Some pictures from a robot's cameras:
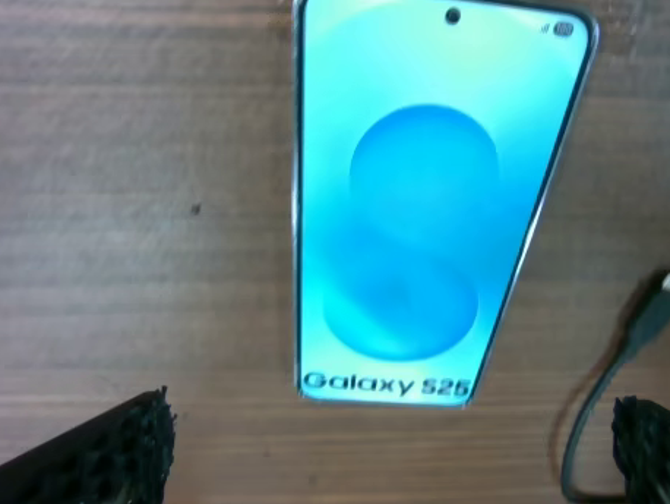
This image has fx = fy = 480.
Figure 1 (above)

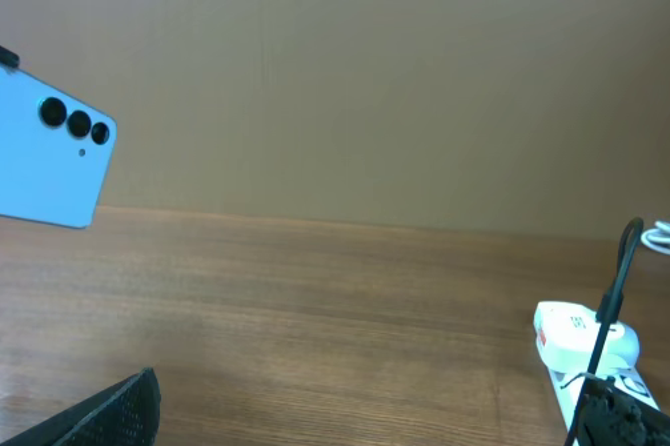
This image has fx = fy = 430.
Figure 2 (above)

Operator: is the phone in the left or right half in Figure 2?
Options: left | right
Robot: left
